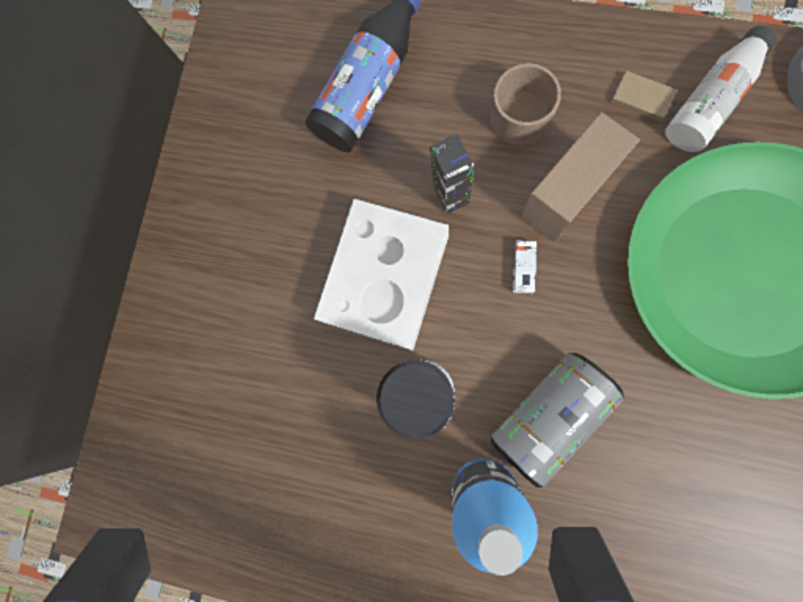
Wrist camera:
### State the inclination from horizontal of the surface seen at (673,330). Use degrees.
29 deg

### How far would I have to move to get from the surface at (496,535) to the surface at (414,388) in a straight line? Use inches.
5 inches

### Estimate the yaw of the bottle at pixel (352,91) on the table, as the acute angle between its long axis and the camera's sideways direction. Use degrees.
61 deg

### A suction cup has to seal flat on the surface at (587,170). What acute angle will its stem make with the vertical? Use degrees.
0 deg

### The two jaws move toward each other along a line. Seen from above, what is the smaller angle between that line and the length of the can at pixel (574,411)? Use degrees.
46 deg

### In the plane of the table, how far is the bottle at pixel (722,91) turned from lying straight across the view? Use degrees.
52 deg

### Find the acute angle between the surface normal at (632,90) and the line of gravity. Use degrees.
0 deg

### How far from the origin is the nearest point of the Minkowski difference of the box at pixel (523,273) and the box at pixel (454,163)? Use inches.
3 inches

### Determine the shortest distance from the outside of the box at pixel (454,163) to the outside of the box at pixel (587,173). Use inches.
2 inches

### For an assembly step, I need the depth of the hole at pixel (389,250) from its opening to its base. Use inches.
1 inch

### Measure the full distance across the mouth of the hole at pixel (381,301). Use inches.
2 inches

